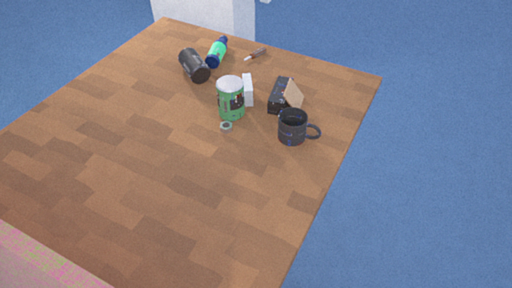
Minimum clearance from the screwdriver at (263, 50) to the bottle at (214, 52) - 3in
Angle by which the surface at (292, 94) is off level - 53 degrees
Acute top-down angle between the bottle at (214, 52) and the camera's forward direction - 12 degrees
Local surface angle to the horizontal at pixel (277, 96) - 0 degrees
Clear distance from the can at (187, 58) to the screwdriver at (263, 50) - 5in
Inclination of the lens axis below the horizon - 46 degrees
